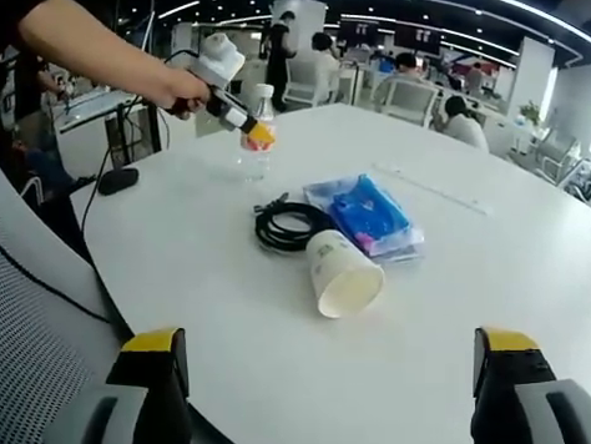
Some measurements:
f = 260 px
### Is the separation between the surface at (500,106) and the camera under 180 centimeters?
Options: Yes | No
No

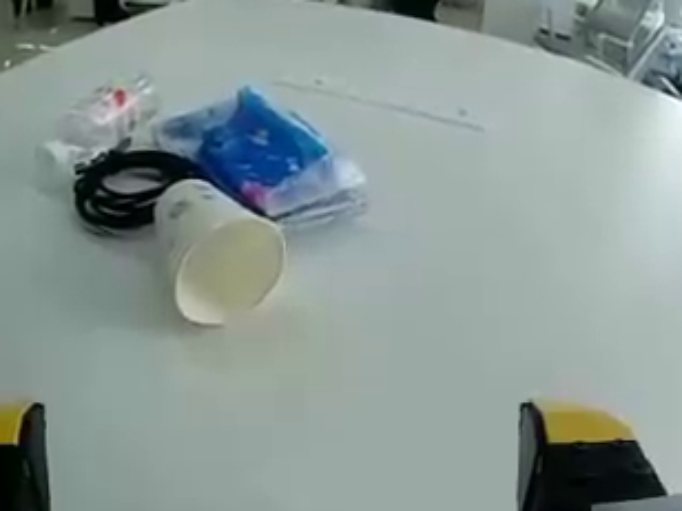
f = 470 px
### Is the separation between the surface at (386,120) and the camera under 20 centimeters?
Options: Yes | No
No

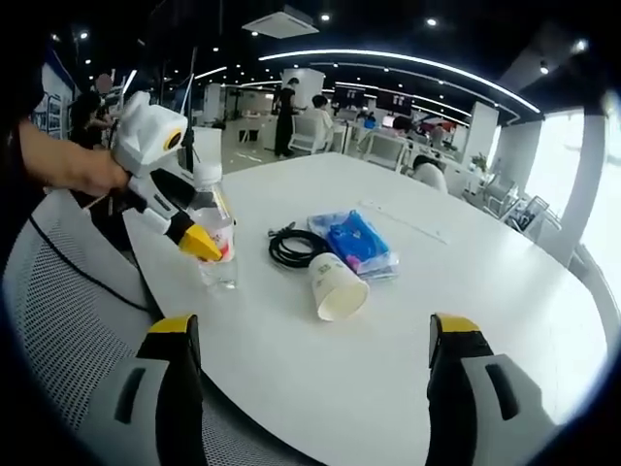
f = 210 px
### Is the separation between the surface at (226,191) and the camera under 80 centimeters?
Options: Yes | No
Yes

